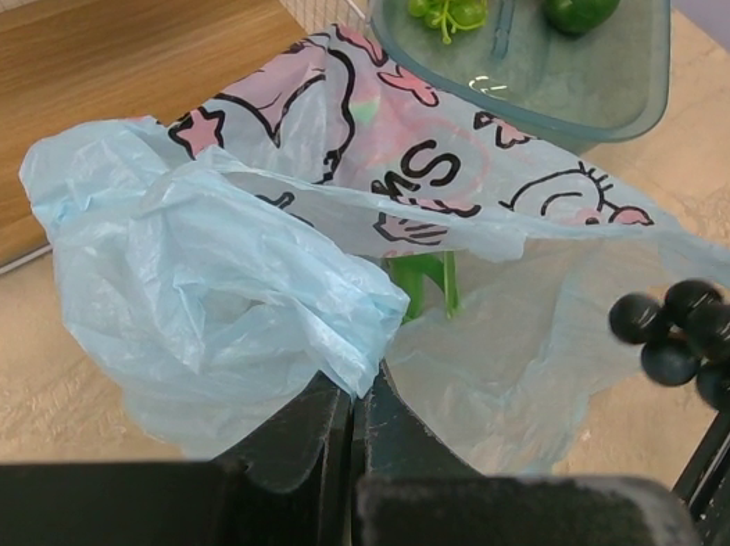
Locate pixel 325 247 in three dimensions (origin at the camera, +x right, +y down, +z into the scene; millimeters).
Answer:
(-9, -6, 120)

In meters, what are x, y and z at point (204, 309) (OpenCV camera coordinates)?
(-0.040, 0.009, 0.137)

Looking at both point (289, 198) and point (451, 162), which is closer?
point (289, 198)

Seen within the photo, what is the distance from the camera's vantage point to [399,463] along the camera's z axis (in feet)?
0.26

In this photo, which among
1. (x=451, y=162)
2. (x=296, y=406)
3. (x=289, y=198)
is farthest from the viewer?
(x=451, y=162)

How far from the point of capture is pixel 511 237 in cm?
22.5

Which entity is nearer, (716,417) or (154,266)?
(154,266)

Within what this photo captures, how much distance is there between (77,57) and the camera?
0.41 meters

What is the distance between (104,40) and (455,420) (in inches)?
15.21

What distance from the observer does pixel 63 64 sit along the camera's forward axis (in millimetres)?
410

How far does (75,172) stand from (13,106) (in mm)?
220

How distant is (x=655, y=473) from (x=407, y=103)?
0.31m

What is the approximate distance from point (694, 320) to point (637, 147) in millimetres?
393

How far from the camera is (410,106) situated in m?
0.33

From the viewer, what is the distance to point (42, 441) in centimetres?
32.4

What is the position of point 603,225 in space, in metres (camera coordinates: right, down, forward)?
(0.126, -0.025, 0.280)

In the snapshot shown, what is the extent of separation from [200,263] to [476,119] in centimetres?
24.3

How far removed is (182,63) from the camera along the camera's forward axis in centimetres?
42.8

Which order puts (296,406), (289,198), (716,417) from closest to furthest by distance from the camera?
1. (296,406)
2. (289,198)
3. (716,417)

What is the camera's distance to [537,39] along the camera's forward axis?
523mm

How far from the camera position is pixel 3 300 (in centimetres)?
35.0

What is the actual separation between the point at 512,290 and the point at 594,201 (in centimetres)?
9.6
